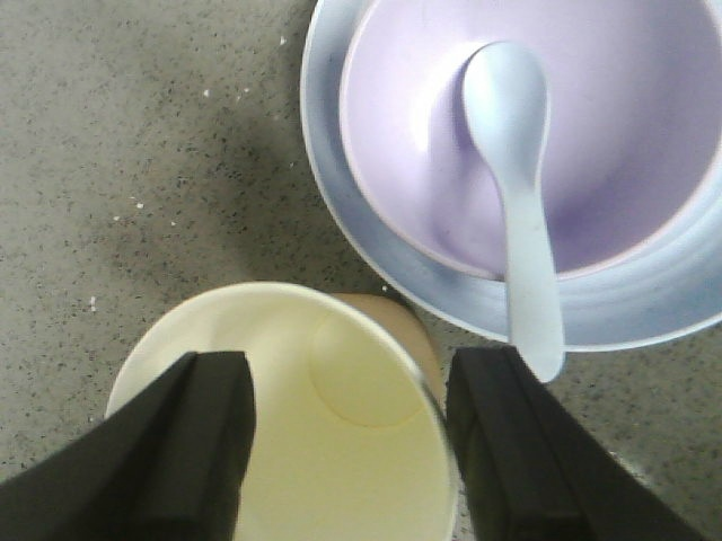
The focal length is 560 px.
Measured from the camera, the spot at pixel (473, 309) is 23.1 centimeters away.
Measured from the camera, the spot at pixel (138, 304) is 28.8 centimeters away.
Measured from the camera, the spot at pixel (345, 484) is 17.0 centimeters away.
Measured from the camera, the spot at pixel (150, 488) is 7.3 centimeters away.
